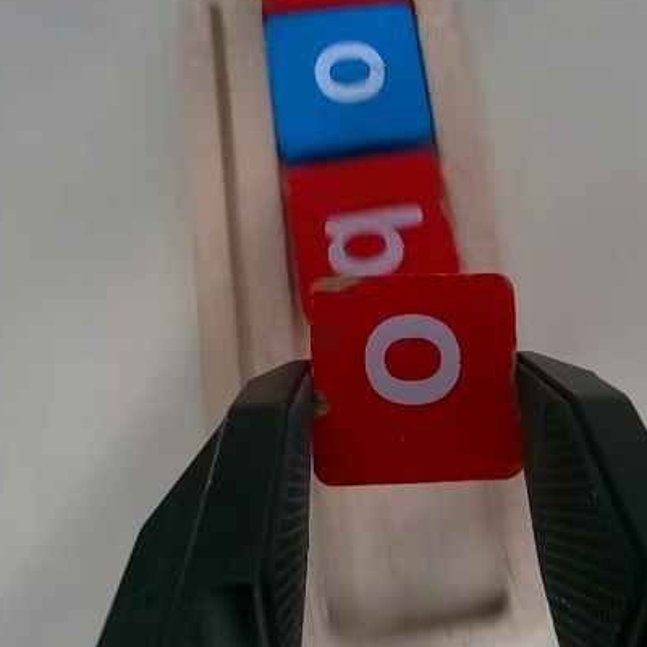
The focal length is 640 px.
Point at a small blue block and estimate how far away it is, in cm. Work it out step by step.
Position in the image: (346, 67)
Opposite edges: (272, 91), (422, 70)
Apparent size = √((422 - 272)² + (91 - 70)²) = 151 px
Actual size ≈ 2.8 cm
Distance = focal length · actual size / apparent size = 640 · 2.8 / 151 = 11.9 cm
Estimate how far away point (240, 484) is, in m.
0.066
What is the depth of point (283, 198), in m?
0.120
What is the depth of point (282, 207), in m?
0.123
